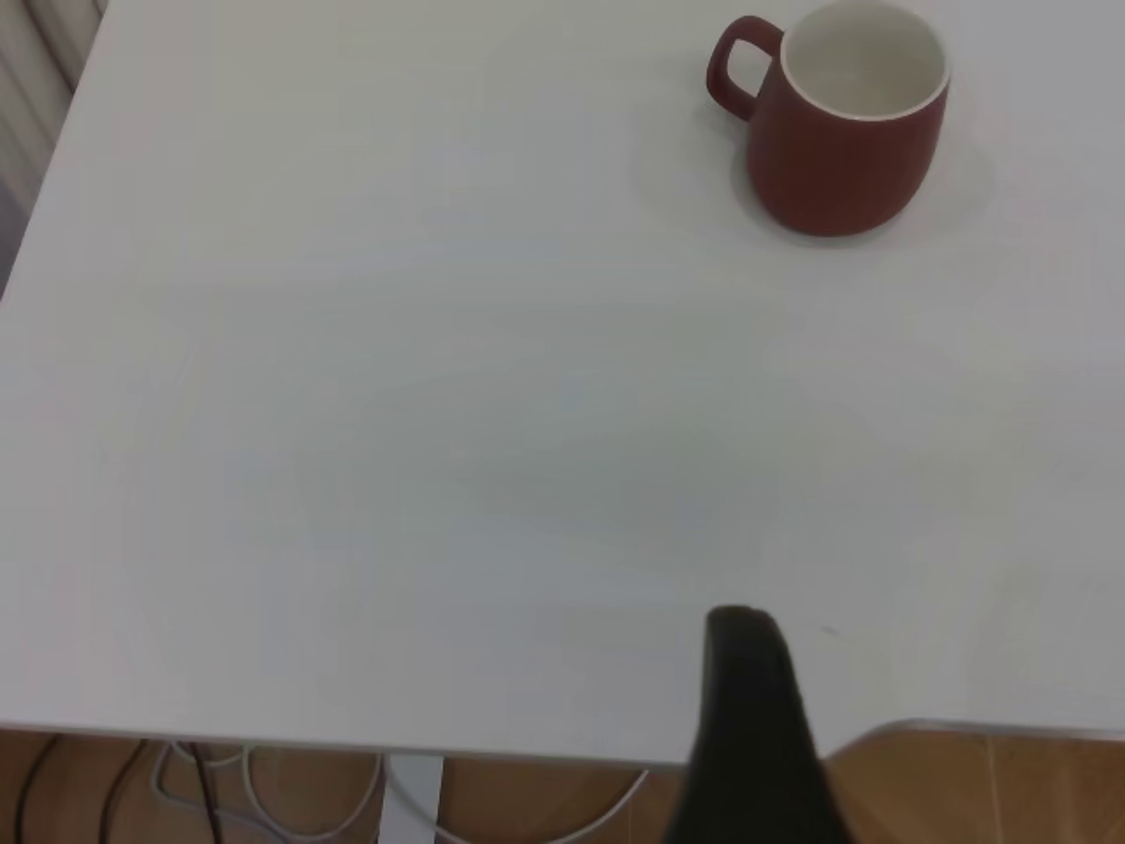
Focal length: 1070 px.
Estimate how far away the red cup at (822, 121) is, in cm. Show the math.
True size ≈ 9.8 cm
Edge pixels: (749, 134), (945, 100)
Size in pixels = √((945 − 749)² + (134 − 100)²) = 199 px
Depth = focal length × true size / size in pixels = 1070 × 9.8 / 199 = 52.7 cm
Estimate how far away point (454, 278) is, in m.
0.557
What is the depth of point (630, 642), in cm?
47.2
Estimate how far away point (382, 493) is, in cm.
50.5
